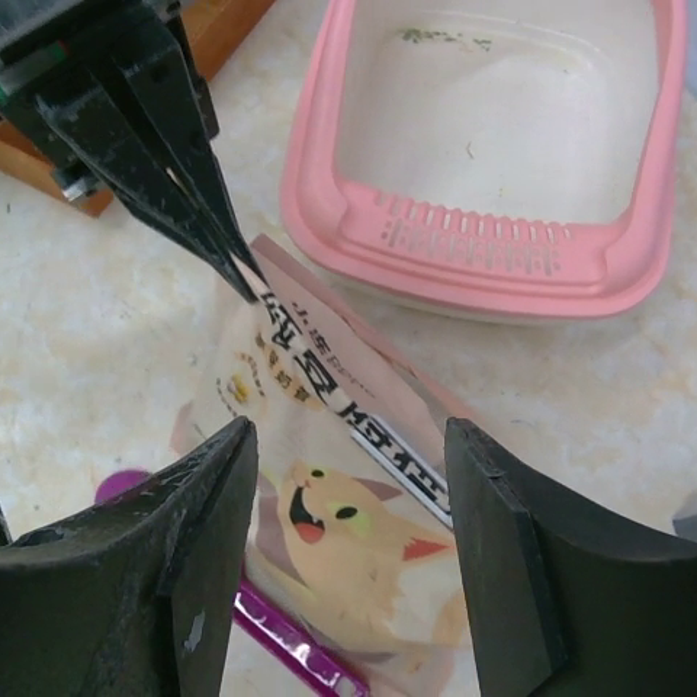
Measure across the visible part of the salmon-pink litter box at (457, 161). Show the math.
Physical size ≈ 26.9 cm
Edges: (286, 161), (674, 161)
Apparent size = 674 − 286 = 388 px
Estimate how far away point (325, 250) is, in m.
0.385
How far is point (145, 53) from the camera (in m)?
0.188
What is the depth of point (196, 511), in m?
0.094
